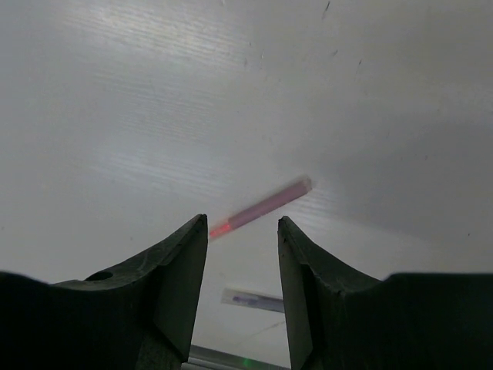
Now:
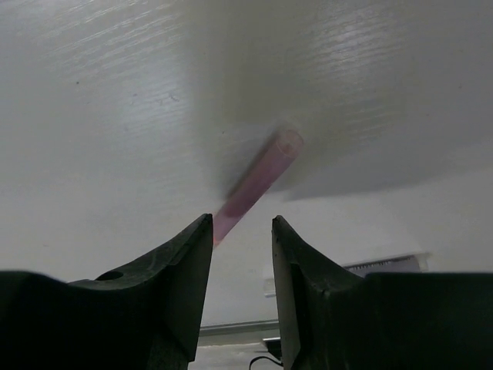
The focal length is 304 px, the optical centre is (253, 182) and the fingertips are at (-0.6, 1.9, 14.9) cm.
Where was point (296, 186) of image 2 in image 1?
[300, 212]
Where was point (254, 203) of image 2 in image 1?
[254, 219]
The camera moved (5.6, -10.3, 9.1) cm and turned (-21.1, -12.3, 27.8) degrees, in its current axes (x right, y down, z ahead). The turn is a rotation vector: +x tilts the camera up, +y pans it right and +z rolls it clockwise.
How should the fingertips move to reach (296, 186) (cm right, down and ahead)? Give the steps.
Same point in image 1: (300, 212)
Lens distortion: small
With the camera's turn undone = (300, 212) rotated by (21.1, 12.3, -27.8) degrees = (353, 54)
Shift in y = 54 - 186 = -132 px
Pixels from centre = 54 - 182 = -128 px
Depth = (focal length * move down - pixels from centre * move ahead) / shift = (304 * (-10.3) - (-128) * 9.1) / (-132) = (-3131.2 - (-1164.8)) / (-132) = -1966.4 / (-132) = 14.9 cm
Right of the camera = (x - centre x) * depth / focal length = (296 - 253) * 14.9 / 304 = 2.1 cm
Down from the camera = (y - centre y) * depth / focal length = (186 - 182) * 14.9 / 304 = 0.2 cm
From the fingertips = (right, down, depth) - fingertips = (2.1, 0.2, 14.9) - (-0.6, 1.9, 14.9) = (2.7, -1.7, 0.0) cm
Would closing now pinch that exact spot? maybe
